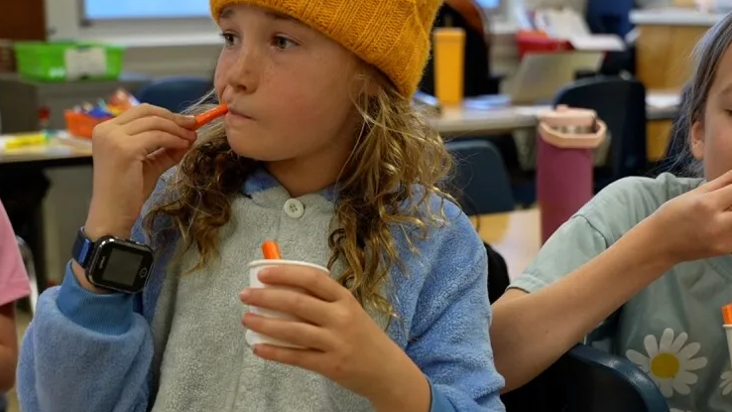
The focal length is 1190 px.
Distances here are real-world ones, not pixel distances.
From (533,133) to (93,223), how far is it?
3.28m

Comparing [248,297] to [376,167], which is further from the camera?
[376,167]

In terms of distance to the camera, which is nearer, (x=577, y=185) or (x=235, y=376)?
(x=235, y=376)

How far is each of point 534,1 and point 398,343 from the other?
6.66m

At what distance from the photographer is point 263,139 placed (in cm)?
121

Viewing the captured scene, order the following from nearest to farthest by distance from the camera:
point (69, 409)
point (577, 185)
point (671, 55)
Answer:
point (69, 409)
point (577, 185)
point (671, 55)

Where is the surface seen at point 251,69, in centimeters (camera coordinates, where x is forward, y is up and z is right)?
(120, 14, -11)

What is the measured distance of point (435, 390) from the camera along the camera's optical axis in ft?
3.68

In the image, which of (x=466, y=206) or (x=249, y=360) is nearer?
(x=249, y=360)

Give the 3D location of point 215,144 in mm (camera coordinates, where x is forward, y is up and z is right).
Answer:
(1326, 68, -164)

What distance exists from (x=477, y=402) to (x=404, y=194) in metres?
0.24

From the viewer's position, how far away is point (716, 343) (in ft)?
4.70

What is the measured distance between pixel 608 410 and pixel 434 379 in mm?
200

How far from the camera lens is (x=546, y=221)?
2187mm

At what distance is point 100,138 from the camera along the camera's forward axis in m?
1.20

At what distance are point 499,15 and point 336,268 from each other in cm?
670

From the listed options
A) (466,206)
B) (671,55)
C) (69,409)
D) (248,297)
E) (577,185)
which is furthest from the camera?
(671,55)

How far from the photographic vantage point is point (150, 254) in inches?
45.5

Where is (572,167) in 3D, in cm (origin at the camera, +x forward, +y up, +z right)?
(211, 7, 37)

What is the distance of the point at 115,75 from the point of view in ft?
17.3

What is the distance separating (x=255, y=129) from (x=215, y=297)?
0.18 meters

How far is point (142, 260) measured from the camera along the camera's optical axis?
45.3 inches

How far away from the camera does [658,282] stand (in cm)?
148
